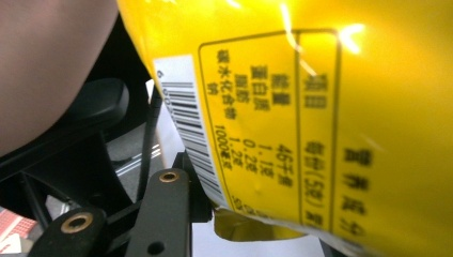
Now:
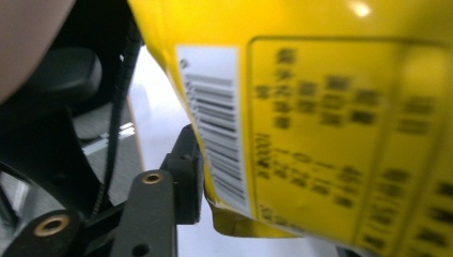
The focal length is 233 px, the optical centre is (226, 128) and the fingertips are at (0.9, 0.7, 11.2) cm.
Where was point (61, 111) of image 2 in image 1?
[95, 135]
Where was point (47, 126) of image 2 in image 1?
[84, 150]
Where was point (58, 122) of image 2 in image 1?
[93, 147]
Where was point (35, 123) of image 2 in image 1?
[75, 148]
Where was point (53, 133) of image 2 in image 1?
[90, 156]
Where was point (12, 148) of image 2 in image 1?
[57, 171]
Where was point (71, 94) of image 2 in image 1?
[103, 119]
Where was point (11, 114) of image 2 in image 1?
[55, 140]
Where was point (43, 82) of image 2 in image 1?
[80, 110]
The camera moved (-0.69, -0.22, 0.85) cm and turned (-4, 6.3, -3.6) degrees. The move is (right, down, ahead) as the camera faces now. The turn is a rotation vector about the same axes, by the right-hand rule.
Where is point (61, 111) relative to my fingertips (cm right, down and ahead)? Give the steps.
In image 1: (95, 135)
Lens distortion: small
Corrected for the turn = (95, 135) rotated by (4, -6.3, 3.6) degrees = (59, 109)
Shift in x = 59 - 61 = -2 px, too small to triangulate
Depth by eye: about 24.9 cm
Right of the camera: about -17.8 cm
Down from the camera: about -1.8 cm
From the fingertips = (right, down, depth) - fingertips = (-17.8, -1.8, 24.9) - (0.9, 0.7, 11.2) = (-18.7, -2.5, 13.7) cm
Between the fingers? no
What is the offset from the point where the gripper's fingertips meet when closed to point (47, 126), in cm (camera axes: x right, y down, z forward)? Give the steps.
In image 1: (84, 150)
Lens distortion: small
Corrected for the turn = (84, 150) rotated by (4, -6.3, 3.6) degrees = (46, 124)
Shift in y = 124 - 126 = -2 px, too small to triangulate
Depth by eye: about 24.6 cm
Right of the camera: about -19.1 cm
Down from the camera: about -0.1 cm
From the fingertips = (right, down, depth) - fingertips = (-19.1, -0.1, 24.6) - (0.9, 0.7, 11.2) = (-20.0, -0.8, 13.4) cm
Between the fingers? no
